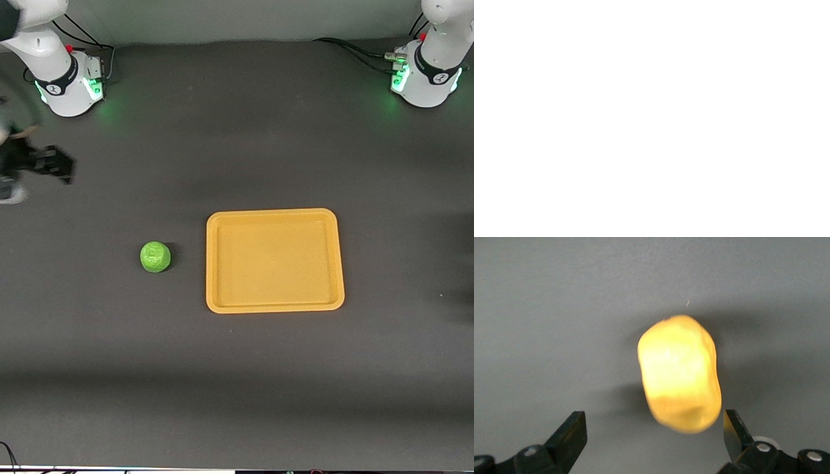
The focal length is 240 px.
need to line the fingers up with the potato seen at <679, 373>, which way, left or right? Right.
